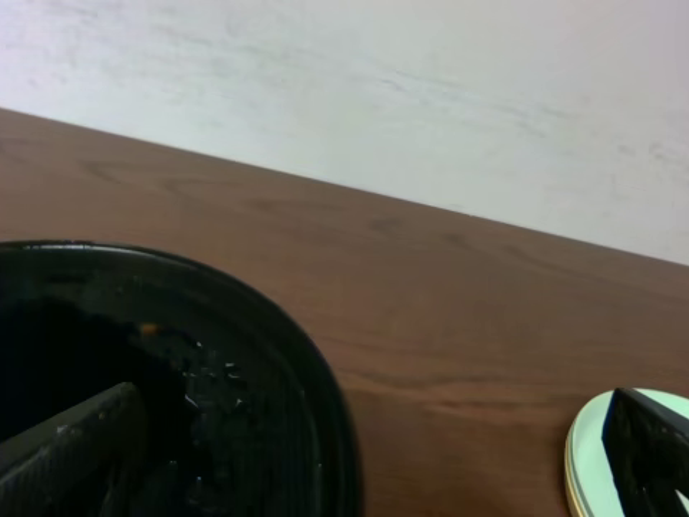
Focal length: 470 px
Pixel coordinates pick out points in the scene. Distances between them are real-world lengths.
How far apart, point to point, are the point at x=338, y=385 and the point at x=686, y=91?
534 millimetres.
What's the camera's distance to the point at x=109, y=127?
615 millimetres.
Can you tell me which is farther away, the point at x=338, y=385 or the point at x=686, y=91?
The point at x=686, y=91.
Tell me the distance between the point at x=495, y=471 and the point at x=5, y=165.
542 millimetres.
How far is the point at x=109, y=127 from the point at x=388, y=128?
360 millimetres.
What is the distance between the camera and the point at x=5, y=165?
495 millimetres.
